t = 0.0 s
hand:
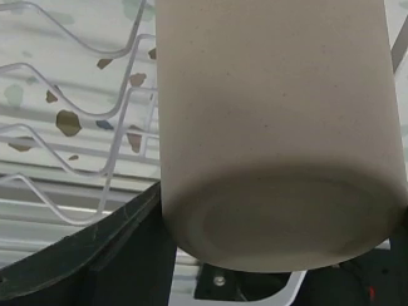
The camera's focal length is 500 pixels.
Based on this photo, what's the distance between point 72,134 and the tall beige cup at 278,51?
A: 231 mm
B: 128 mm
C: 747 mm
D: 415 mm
A
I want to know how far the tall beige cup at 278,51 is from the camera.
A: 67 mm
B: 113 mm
B
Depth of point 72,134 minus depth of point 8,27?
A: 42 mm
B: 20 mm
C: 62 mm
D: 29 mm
A
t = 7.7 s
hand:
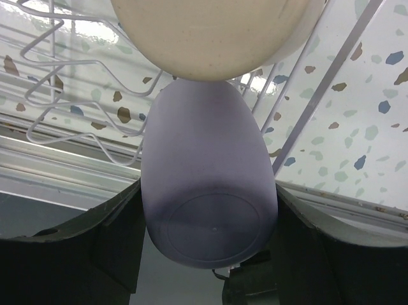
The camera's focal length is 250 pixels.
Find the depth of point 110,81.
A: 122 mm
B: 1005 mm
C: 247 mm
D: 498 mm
C
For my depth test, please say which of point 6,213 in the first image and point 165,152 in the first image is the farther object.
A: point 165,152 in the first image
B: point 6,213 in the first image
B
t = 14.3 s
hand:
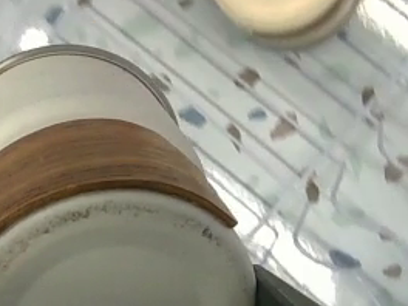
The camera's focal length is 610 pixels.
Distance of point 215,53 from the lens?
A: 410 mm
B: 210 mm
A
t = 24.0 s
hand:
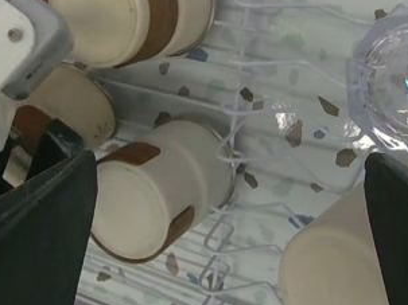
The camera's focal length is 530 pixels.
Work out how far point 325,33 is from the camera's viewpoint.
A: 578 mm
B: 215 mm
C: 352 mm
C
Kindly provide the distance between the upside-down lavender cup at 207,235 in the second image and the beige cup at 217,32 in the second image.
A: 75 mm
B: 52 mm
A
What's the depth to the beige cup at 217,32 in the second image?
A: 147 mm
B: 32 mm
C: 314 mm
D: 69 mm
D
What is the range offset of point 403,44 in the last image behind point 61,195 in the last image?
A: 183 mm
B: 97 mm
B
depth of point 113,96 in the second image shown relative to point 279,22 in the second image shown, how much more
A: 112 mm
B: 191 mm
B
